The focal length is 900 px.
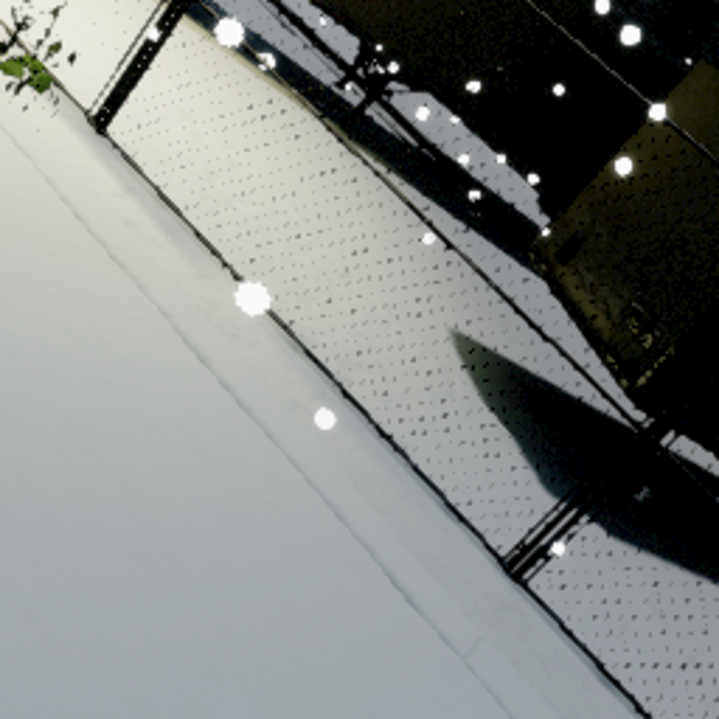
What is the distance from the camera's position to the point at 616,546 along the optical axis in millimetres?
8251

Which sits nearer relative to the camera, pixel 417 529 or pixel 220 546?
pixel 220 546

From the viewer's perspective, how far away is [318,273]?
8.42 m

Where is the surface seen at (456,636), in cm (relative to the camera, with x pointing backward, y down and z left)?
(-511, 151, -55)

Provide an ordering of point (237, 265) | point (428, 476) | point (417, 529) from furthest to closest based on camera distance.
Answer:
point (237, 265)
point (428, 476)
point (417, 529)

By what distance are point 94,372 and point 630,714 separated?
412cm

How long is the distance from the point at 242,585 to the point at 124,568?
2.04 feet

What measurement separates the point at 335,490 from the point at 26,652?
2.31 m

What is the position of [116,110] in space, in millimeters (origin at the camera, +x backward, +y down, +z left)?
(-7425, -2094, 2007)

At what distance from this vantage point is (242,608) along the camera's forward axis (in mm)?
4235

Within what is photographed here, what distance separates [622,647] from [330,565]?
2.97 m

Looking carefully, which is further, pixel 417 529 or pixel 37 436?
pixel 417 529

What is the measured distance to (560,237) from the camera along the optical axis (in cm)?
916

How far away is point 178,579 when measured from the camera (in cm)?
412

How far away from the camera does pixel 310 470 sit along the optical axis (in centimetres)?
538

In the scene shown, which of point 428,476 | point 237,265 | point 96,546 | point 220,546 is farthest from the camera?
point 237,265

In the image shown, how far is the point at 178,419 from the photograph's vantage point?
16.3ft

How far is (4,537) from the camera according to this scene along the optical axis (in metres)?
3.67

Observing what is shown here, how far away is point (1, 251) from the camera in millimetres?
5080

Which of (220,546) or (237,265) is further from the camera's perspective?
(237,265)

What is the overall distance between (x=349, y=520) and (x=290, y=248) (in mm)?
3784

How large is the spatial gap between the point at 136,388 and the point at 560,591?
3.59 metres

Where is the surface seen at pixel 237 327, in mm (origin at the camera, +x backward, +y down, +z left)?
(-6560, -264, 872)
